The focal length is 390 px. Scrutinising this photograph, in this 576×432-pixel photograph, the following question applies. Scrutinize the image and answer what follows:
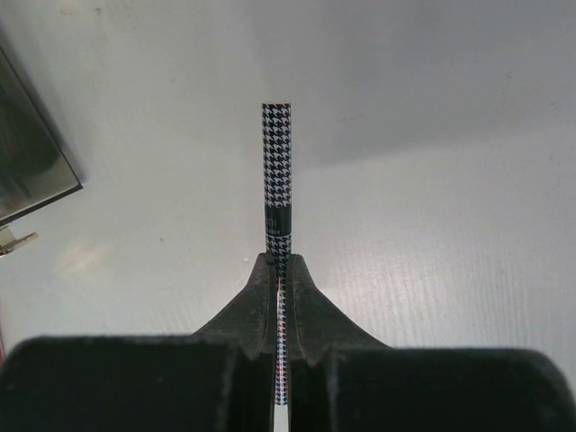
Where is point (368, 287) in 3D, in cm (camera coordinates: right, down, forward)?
(4.1, 3.6, 19.6)

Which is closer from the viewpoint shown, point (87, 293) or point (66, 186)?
point (66, 186)

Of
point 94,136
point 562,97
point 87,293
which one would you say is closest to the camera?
point 562,97

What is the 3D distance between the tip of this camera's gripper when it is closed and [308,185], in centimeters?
4.8

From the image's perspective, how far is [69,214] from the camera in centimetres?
22.7

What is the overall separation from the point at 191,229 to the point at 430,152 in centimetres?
12.6

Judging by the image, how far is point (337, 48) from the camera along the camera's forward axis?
6.28 inches

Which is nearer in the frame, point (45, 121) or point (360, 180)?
point (360, 180)

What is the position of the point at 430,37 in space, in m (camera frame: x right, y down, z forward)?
(0.055, -0.069, 0.150)

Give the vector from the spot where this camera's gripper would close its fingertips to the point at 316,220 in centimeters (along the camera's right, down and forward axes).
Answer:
(1.6, -1.5, 4.0)

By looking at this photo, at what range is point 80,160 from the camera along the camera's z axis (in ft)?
0.69

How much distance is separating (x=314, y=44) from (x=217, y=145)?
6.4cm

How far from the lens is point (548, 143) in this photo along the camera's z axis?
15.3 centimetres

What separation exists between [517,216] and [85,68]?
213mm

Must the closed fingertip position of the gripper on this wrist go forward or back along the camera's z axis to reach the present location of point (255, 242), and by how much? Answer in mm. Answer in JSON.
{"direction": "forward", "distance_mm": 53}

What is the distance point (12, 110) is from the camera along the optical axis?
192 mm

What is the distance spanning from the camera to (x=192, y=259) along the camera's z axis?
0.22 metres

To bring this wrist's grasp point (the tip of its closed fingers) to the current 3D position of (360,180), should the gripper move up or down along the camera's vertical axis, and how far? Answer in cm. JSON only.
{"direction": "up", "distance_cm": 3.3}

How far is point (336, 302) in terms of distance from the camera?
0.670ft

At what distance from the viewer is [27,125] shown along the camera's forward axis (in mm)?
196

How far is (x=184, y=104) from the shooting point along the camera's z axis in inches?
7.27

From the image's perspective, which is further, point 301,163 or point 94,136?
point 94,136

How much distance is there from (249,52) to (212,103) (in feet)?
0.10

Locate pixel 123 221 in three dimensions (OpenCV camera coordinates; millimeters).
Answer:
(-93, 3, 219)

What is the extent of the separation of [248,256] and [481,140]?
0.404 feet

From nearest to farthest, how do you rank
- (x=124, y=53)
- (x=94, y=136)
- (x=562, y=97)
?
(x=562, y=97), (x=124, y=53), (x=94, y=136)

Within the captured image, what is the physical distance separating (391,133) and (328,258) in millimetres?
68
